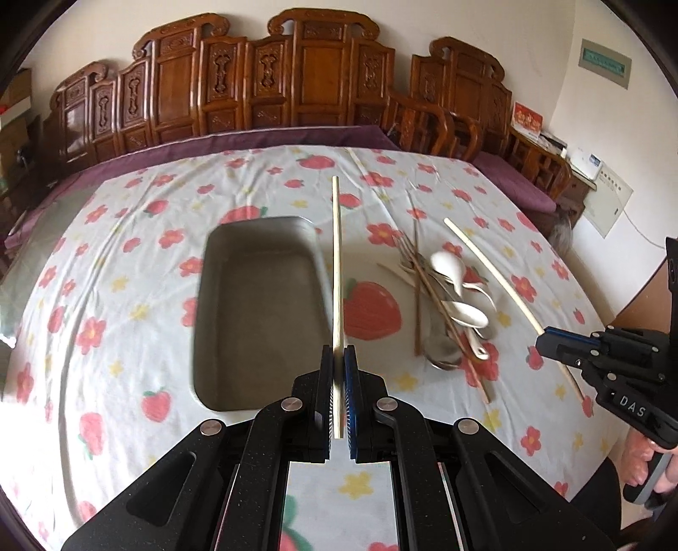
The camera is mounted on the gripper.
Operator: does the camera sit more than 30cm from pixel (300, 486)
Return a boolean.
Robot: false
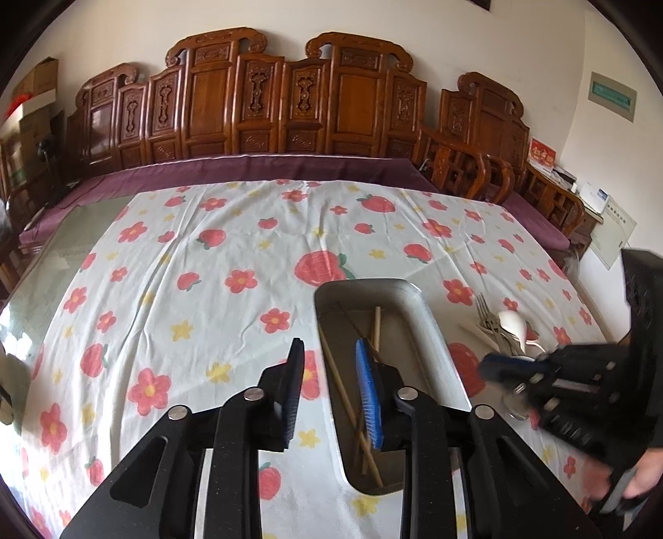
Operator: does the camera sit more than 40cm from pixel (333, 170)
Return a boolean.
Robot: true
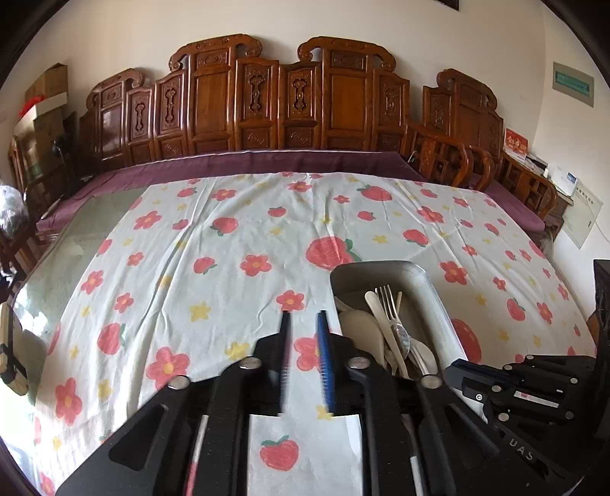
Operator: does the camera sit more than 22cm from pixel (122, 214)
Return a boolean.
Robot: true
